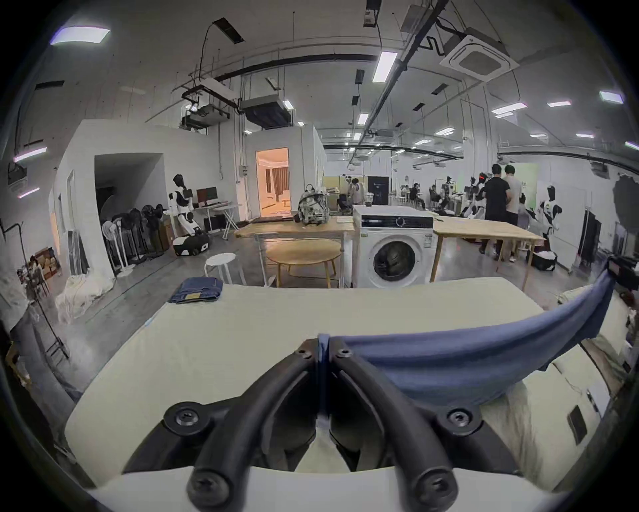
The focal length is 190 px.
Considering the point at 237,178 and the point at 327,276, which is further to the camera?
the point at 237,178

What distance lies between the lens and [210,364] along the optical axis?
47.1 centimetres

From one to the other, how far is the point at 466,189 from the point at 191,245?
6.801 metres

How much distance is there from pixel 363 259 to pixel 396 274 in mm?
326

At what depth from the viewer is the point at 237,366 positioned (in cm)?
48.3

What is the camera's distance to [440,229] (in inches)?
52.20

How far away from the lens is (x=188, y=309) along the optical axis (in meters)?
0.721

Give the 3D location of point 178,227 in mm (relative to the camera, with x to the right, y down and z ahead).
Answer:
(-3579, -744, 3917)

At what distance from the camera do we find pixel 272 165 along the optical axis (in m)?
6.285

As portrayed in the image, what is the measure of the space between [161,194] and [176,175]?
1.448 meters

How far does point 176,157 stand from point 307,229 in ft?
15.684

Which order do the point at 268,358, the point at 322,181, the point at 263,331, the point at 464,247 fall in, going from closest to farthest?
the point at 268,358
the point at 263,331
the point at 464,247
the point at 322,181

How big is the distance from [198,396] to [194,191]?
5625 mm

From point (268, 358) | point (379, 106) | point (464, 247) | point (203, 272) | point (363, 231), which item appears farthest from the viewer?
point (379, 106)

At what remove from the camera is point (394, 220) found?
1290 millimetres

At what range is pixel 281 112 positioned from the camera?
14.222ft

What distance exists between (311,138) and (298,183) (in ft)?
5.232

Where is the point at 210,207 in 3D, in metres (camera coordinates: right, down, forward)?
(-2.996, -1.343, 4.546)

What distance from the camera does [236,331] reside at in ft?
2.076

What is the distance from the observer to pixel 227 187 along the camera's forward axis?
208.85 inches

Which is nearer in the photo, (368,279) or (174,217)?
(368,279)

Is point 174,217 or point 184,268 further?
point 174,217

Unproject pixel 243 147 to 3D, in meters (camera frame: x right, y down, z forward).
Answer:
(-2.569, -3.651, 5.359)
